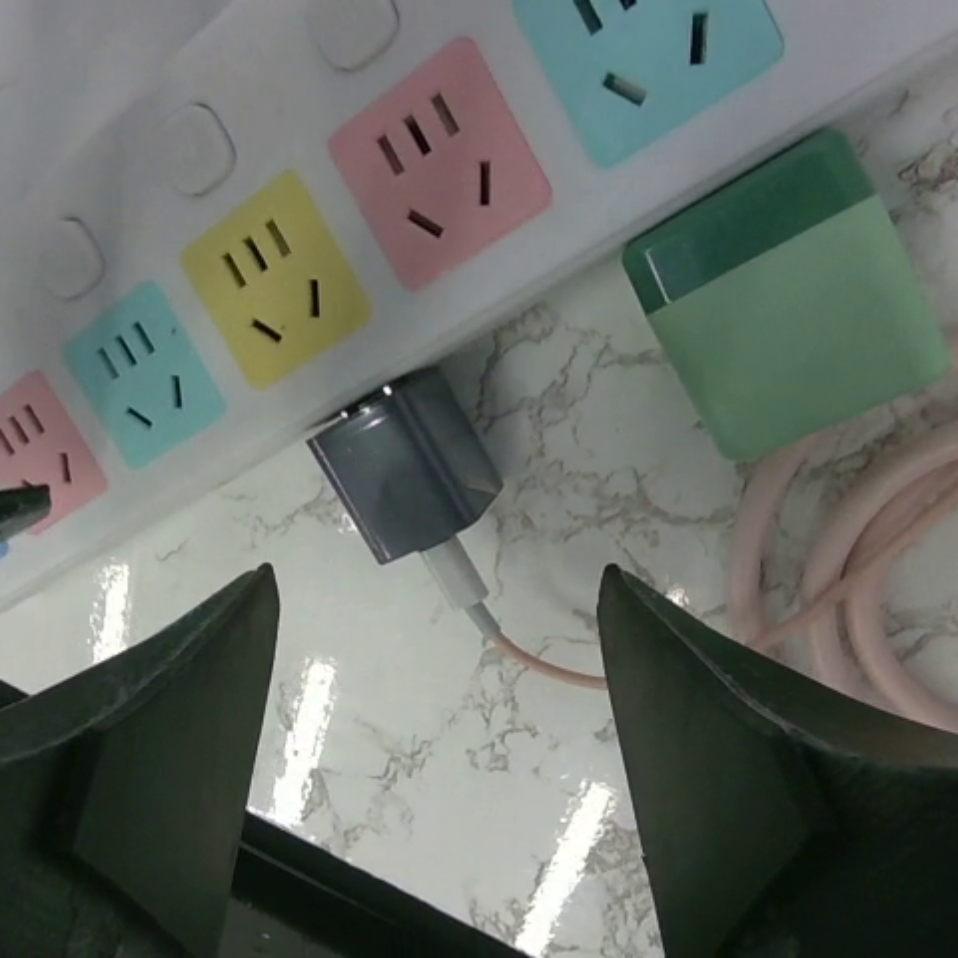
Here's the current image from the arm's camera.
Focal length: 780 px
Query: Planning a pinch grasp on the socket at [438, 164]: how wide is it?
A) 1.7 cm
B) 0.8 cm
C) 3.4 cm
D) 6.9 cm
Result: C) 3.4 cm
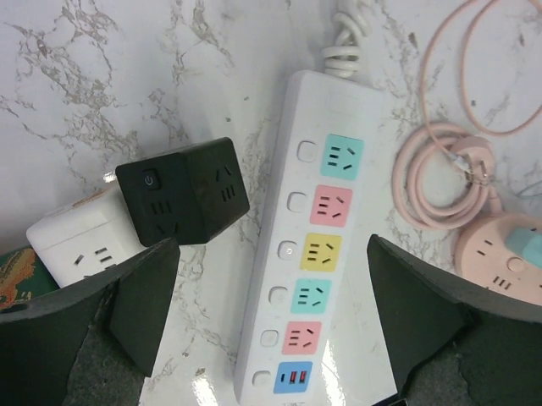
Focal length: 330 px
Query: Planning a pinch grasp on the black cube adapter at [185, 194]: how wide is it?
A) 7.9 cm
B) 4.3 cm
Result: A) 7.9 cm
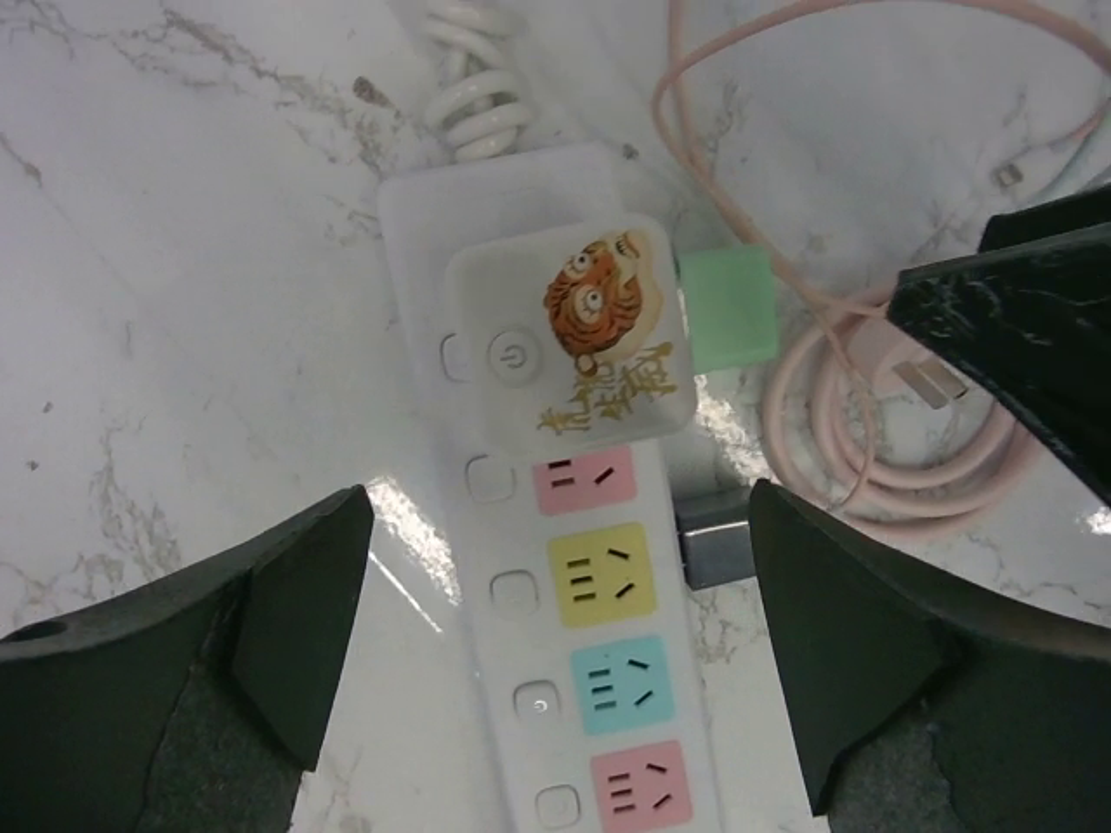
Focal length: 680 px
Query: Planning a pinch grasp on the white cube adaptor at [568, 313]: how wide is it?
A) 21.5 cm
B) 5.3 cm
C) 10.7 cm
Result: B) 5.3 cm
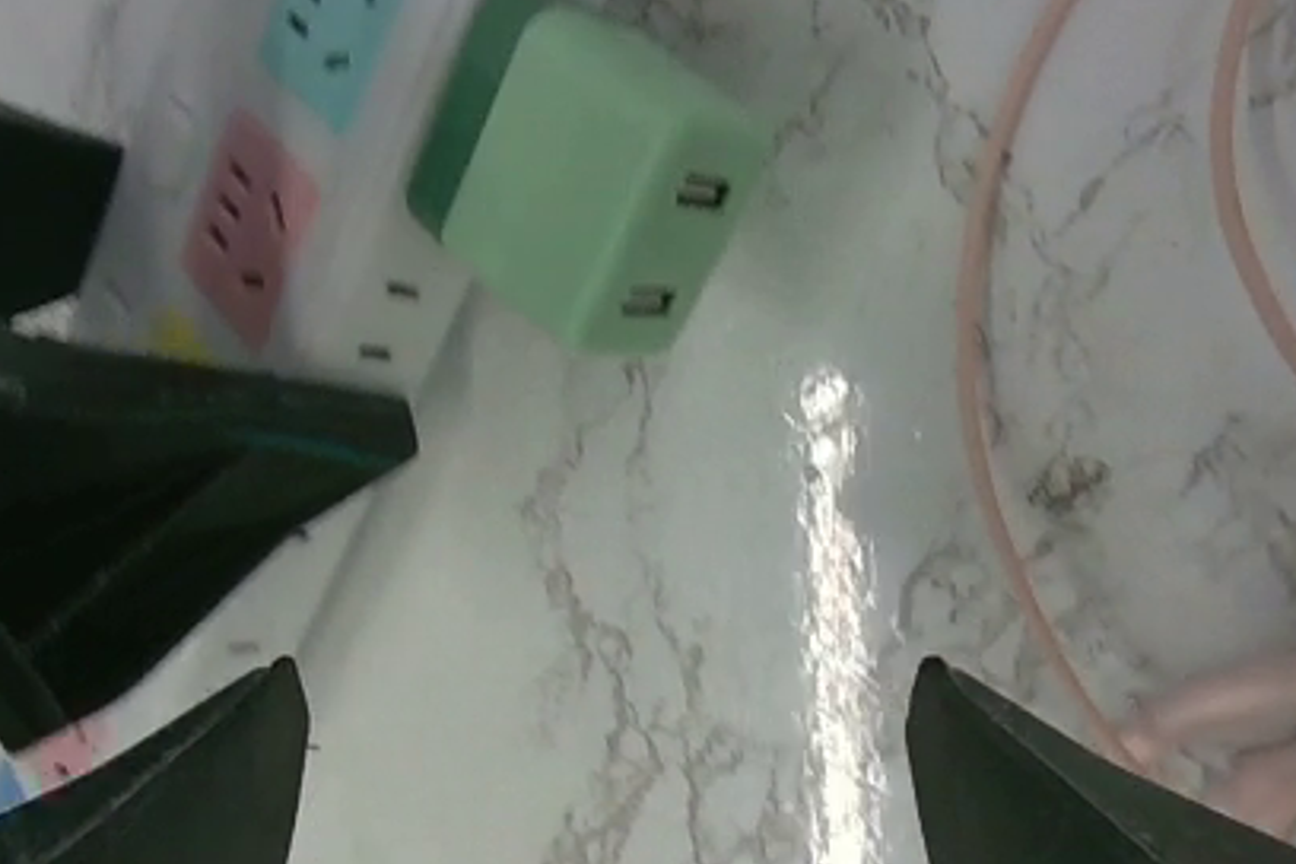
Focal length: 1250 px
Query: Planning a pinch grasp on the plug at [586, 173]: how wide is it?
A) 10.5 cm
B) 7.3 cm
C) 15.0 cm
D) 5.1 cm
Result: D) 5.1 cm
